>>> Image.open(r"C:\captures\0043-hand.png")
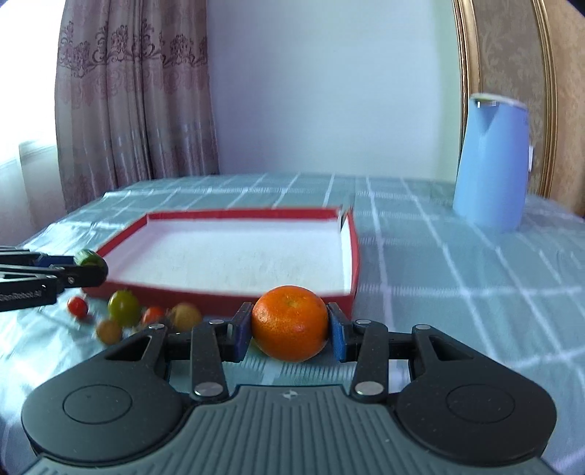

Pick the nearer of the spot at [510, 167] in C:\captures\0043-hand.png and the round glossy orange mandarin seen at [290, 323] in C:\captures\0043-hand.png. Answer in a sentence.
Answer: Of the spot at [510, 167] in C:\captures\0043-hand.png and the round glossy orange mandarin seen at [290, 323] in C:\captures\0043-hand.png, the one in front from the camera's view is the round glossy orange mandarin seen at [290, 323] in C:\captures\0043-hand.png.
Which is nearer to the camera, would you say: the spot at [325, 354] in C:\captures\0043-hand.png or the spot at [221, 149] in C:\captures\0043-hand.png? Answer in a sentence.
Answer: The nearer to the camera, of the spot at [325, 354] in C:\captures\0043-hand.png and the spot at [221, 149] in C:\captures\0043-hand.png, is the spot at [325, 354] in C:\captures\0043-hand.png.
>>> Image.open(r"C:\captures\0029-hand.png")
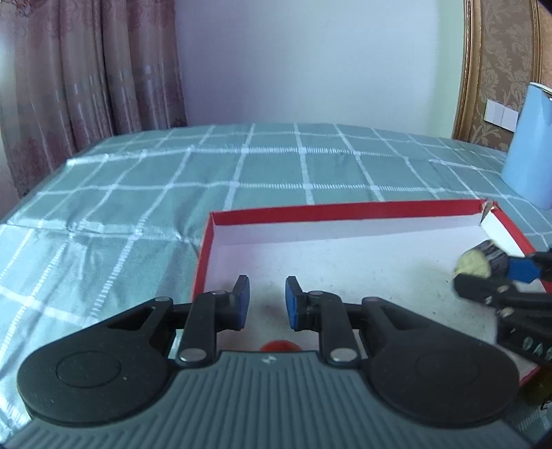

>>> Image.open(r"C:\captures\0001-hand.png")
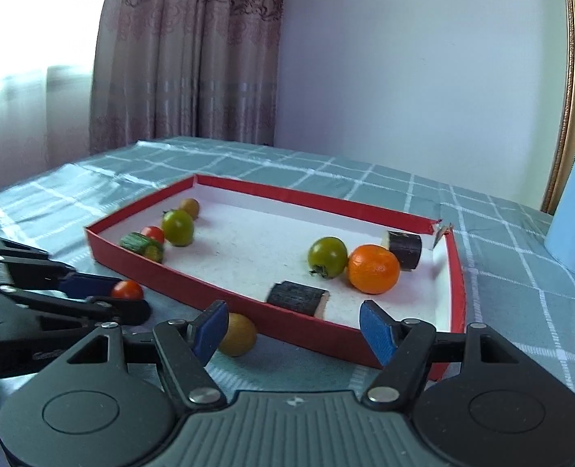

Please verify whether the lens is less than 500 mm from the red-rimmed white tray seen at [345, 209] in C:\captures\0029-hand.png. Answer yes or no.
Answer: Yes
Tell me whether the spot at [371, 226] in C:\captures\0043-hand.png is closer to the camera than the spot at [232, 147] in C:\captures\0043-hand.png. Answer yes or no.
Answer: Yes
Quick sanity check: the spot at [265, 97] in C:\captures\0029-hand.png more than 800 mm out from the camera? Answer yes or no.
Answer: Yes
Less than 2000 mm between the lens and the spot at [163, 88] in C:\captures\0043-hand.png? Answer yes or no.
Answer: Yes
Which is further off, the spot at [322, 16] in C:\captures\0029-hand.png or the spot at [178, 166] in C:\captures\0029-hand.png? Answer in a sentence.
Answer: Seen from the camera, of the spot at [322, 16] in C:\captures\0029-hand.png and the spot at [178, 166] in C:\captures\0029-hand.png the further one is the spot at [322, 16] in C:\captures\0029-hand.png.
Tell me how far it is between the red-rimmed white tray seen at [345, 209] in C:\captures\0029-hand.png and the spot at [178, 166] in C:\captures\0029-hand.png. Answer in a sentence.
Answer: The real-world distance between the red-rimmed white tray seen at [345, 209] in C:\captures\0029-hand.png and the spot at [178, 166] in C:\captures\0029-hand.png is approximately 260 mm.
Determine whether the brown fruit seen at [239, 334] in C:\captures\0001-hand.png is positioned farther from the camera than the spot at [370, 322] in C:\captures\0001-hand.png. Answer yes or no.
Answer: Yes
